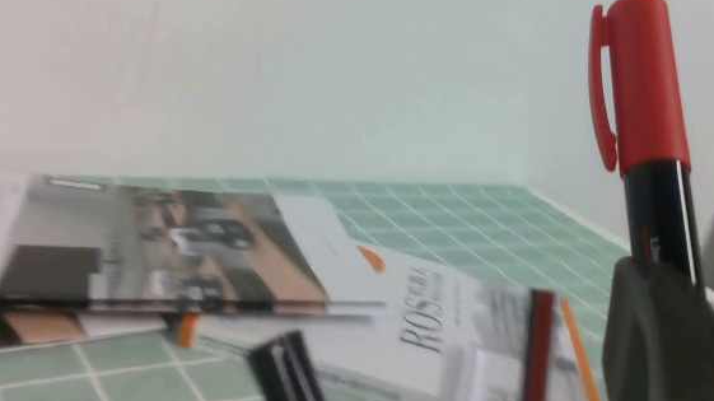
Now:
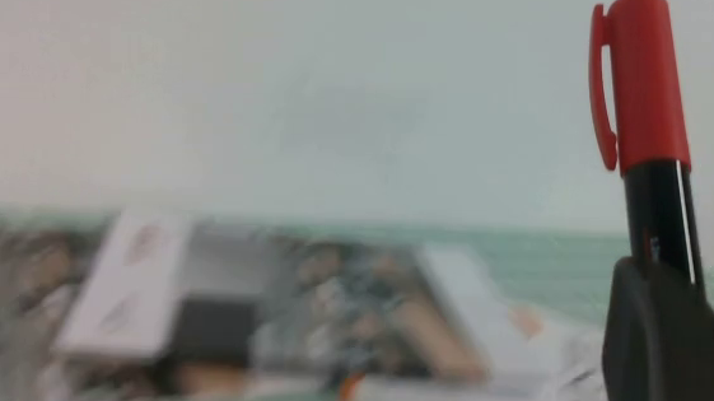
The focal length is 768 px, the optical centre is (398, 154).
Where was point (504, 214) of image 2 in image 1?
[361, 165]
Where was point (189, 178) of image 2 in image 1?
[27, 133]
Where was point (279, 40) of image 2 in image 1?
out of view
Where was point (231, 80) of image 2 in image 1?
[68, 30]
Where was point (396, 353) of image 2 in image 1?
[240, 291]
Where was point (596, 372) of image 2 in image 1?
[437, 301]
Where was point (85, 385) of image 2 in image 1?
out of view
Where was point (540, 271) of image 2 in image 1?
[393, 216]
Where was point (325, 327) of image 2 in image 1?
[168, 271]
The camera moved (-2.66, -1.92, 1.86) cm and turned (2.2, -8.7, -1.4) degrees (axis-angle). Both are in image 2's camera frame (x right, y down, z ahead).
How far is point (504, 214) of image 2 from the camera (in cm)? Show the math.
Match in image 1: (361, 165)
Lens distortion: small
With the camera's turn undone = (361, 165) rotated by (-2.2, 8.7, 1.4) degrees = (477, 195)
Parallax in x = 477 - 504 = -27 px
Pixels from centre = 477 - 398 = 79 px
Depth = (focal length * move right - pixels from centre * move ahead) / parallax = (768 * (-2.66) - 79 * 1.86) / (-27) = (-2042.88 - 146.94) / (-27) = -2189.82 / (-27) = 81.1 cm
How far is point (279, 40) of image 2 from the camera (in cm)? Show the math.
Match in image 1: out of view, so can't triangulate
Depth by eye ~ 64.6 cm
